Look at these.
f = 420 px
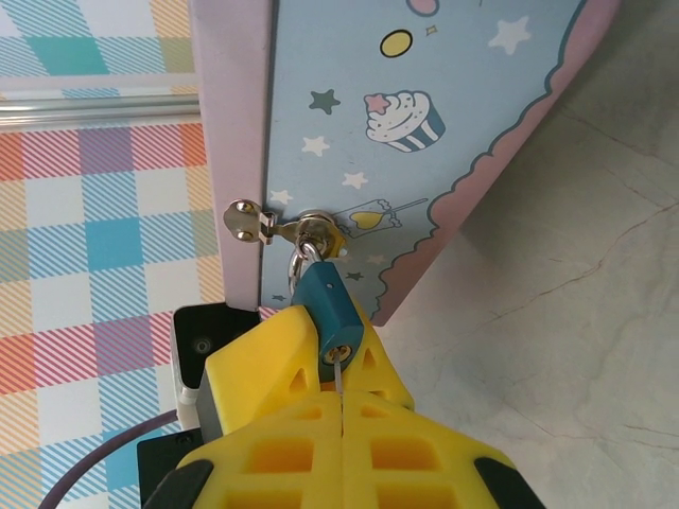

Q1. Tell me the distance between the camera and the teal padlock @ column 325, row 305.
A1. 11.1cm.

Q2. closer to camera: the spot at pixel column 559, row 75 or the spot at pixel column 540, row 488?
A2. The spot at pixel column 559, row 75.

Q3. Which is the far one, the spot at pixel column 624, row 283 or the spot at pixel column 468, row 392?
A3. The spot at pixel column 468, row 392.

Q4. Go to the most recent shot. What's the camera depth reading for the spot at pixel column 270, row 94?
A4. 9.7cm.

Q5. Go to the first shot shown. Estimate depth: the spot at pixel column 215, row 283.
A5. 74.8cm.

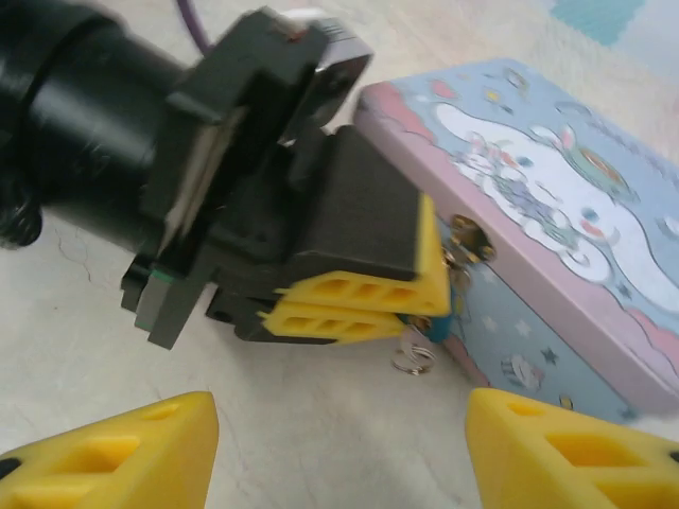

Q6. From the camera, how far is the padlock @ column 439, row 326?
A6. 14.8cm.

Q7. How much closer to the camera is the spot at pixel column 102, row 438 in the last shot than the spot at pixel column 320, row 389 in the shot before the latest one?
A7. 3.9cm.

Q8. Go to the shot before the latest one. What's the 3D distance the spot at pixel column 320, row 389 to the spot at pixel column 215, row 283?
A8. 67.1cm.

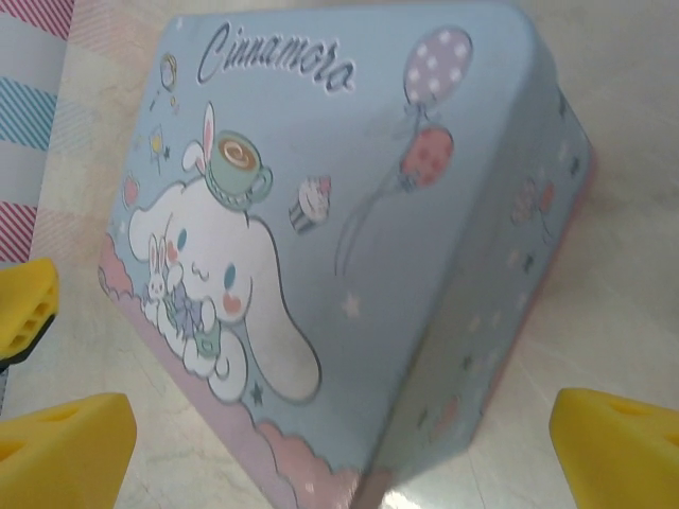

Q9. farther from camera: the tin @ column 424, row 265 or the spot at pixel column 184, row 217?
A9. The spot at pixel column 184, row 217.

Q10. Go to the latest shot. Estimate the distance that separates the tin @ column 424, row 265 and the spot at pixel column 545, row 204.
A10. 4.8cm.

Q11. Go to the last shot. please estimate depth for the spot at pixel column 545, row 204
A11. 11.1cm.

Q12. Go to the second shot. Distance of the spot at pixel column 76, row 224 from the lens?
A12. 11.1cm.

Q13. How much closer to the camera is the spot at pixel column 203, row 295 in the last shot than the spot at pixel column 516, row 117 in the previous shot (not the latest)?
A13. 7.1cm.

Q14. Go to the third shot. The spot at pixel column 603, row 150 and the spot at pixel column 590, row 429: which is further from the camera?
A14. The spot at pixel column 603, row 150.

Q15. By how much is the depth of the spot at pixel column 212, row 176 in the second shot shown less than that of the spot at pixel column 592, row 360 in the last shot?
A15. 3.3cm.

